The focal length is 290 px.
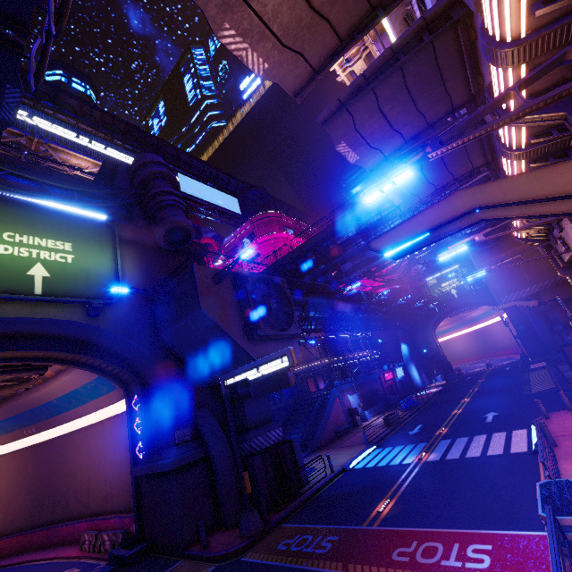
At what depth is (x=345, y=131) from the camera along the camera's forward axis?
9516 millimetres

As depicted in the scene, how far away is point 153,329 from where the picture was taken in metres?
17.9

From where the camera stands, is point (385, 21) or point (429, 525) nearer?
point (429, 525)

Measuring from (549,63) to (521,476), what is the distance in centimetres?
1467

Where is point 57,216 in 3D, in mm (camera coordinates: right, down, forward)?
(-12763, -3871, 15984)

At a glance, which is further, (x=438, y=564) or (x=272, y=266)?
(x=272, y=266)

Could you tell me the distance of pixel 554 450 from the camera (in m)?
12.3

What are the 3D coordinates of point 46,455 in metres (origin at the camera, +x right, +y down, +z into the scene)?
(-20.53, 14.55, 24.56)

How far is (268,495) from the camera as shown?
1541 centimetres

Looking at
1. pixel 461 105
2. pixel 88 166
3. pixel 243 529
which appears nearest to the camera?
pixel 461 105

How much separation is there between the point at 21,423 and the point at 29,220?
21219 millimetres

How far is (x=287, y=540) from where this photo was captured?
12070 millimetres

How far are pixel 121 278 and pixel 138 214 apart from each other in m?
5.47

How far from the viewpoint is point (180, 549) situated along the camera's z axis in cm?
1382

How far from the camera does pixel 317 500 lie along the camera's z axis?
15.4m

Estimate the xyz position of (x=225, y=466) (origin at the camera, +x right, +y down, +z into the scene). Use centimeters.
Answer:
(-330, 986, 1566)

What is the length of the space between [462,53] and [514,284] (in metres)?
22.9

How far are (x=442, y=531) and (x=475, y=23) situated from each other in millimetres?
14824

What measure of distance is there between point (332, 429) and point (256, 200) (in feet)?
133

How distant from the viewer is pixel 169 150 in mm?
46594

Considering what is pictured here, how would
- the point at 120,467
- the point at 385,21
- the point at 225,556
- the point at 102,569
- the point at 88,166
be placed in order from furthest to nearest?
the point at 88,166, the point at 120,467, the point at 102,569, the point at 225,556, the point at 385,21

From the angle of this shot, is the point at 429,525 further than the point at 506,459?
No

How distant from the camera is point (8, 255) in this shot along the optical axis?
13.6m
